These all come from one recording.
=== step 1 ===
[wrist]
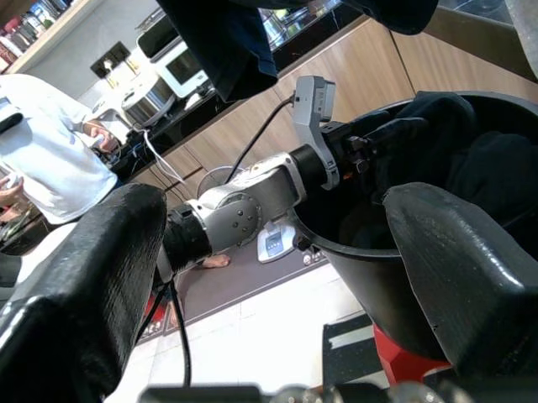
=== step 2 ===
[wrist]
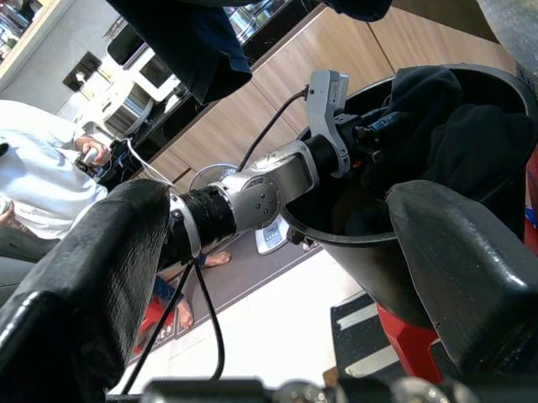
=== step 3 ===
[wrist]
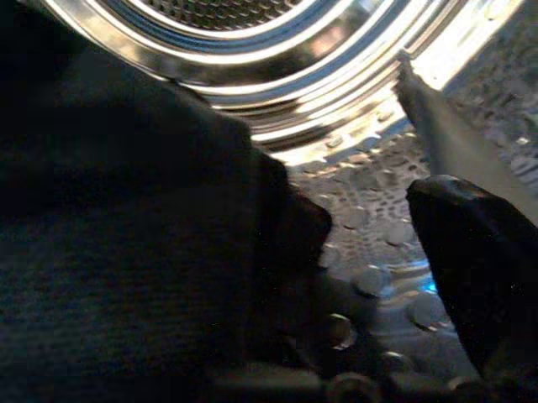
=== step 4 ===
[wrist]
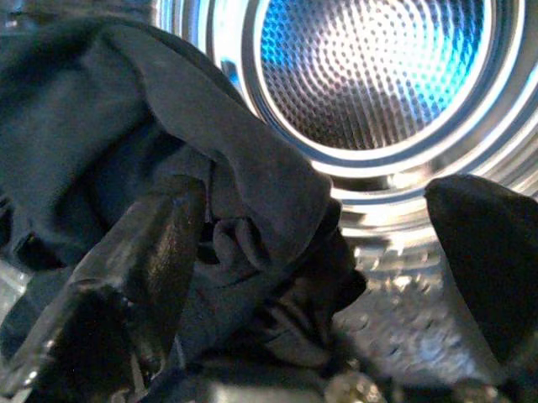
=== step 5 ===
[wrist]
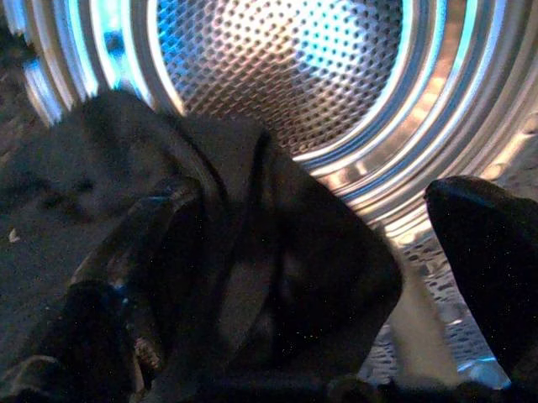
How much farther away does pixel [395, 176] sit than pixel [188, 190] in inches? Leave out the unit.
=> 14.4
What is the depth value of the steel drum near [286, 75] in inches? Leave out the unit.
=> 17.8
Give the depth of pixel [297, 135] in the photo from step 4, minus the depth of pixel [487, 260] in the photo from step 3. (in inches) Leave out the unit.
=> 17.9
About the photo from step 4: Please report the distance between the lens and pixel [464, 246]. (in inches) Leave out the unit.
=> 3.2
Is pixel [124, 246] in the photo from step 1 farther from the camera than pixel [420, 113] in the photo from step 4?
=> no
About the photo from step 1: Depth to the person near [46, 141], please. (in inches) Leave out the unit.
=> 54.8
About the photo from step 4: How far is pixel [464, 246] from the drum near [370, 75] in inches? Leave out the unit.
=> 17.3
